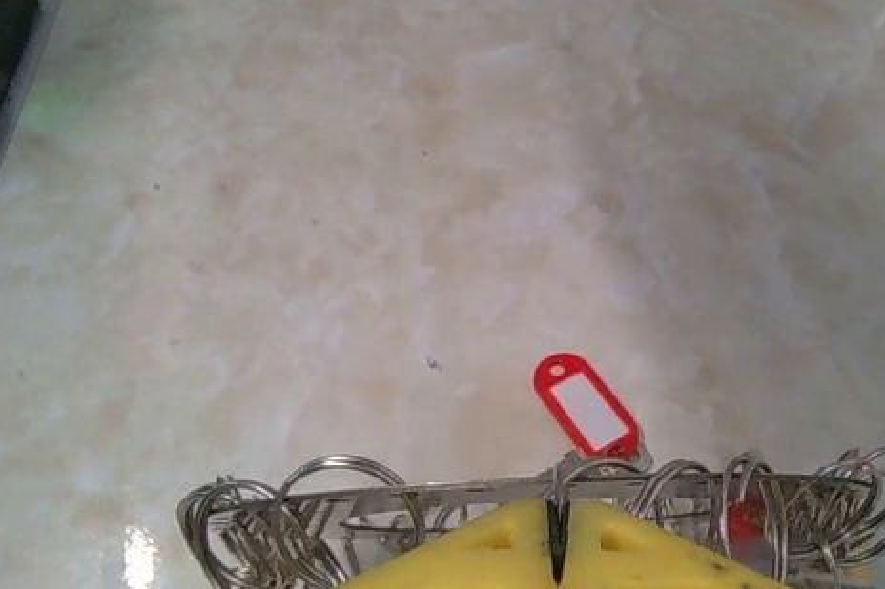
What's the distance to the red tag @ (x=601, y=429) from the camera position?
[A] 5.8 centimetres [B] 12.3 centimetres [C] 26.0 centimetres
C

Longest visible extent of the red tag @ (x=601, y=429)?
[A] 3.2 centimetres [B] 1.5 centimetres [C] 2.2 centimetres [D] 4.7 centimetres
D

